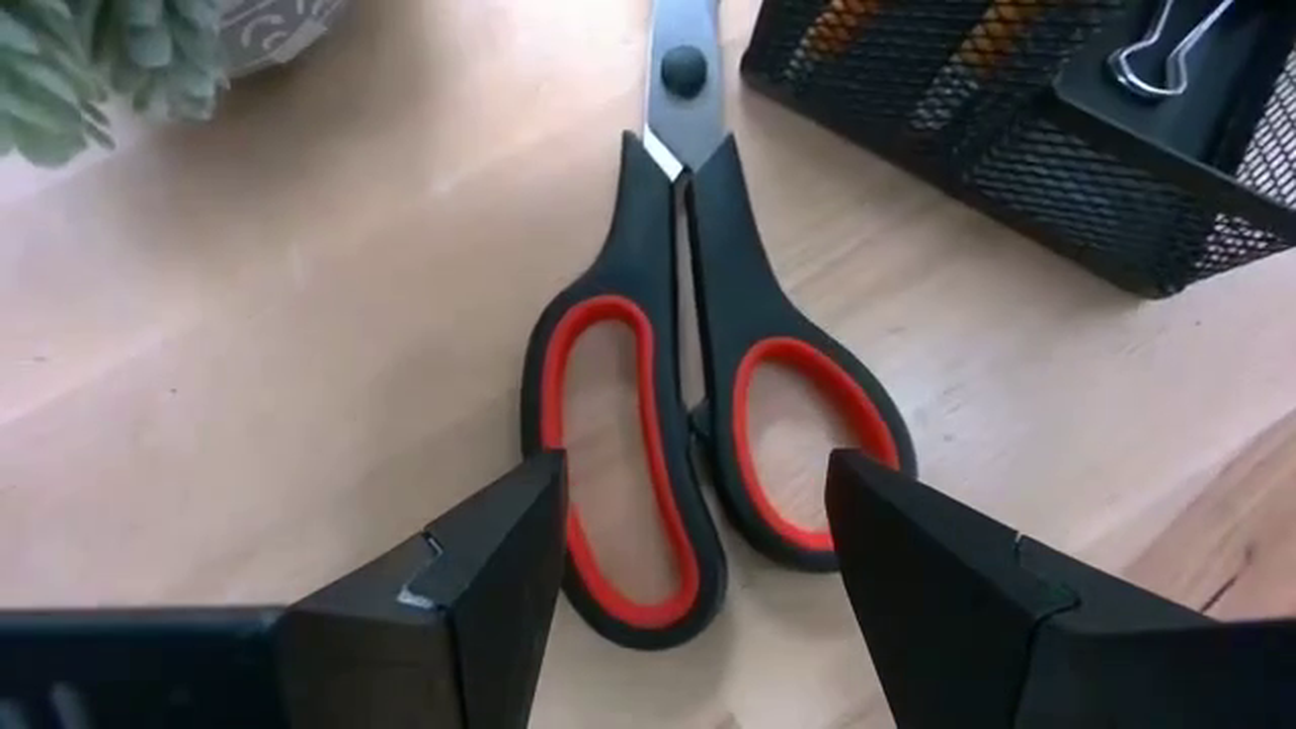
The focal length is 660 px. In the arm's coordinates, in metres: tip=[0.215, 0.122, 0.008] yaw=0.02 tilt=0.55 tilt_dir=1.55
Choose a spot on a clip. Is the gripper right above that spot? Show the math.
Clip: at (1163, 49)
Where the gripper would land: (701, 487)
Gap right in the image ≈ 0.110 m
Gap up in the image ≈ 0.100 m
Image right, in the arm's axes = (cos(yaw), sin(yaw)) = (cos(0.02), sin(0.02)) = (1.000, 0.020)
Image up, in the arm's axes = (-sin(yaw), cos(yaw)) = (-0.020, 1.000)
Move = gap right × image right + gap up × image up = 0.110 × (1.000, 0.020) + 0.100 × (-0.020, 1.000) = (0.108, 0.102) m
Target = tip + move = (0.215, 0.122) + (0.108, 0.102) = (0.323, 0.224) m
Distance to move = √(0.108² + 0.102²) = 0.149 m
Lined up (within 0.02 m)? 0.149 ≥ 0.02, so no
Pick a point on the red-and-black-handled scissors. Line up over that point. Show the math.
Red-and-black-handled scissors: at (732, 284)
Where the gripper would land: (701, 487)
Gap right in the image ≈ 0.008 m
Gap up in the image ≈ 0.042 m
Image right, in the arm's axes = (cos(yaw), sin(yaw)) = (cos(0.02), sin(0.02)) = (1.000, 0.020)
Image up, in the arm's axes = (-sin(yaw), cos(yaw)) = (-0.020, 1.000)
Move = gap right × image right + gap up × image up = 0.008 × (1.000, 0.020) + 0.042 × (-0.020, 1.000) = (0.007, 0.042) m
Target = tip + move = (0.215, 0.122) + (0.007, 0.042) = (0.222, 0.164) m
Distance to move = √(0.007² + 0.042²) = 0.043 m
Lined up to begin with (within 0.02 m)? 0.043 ≥ 0.02, so no
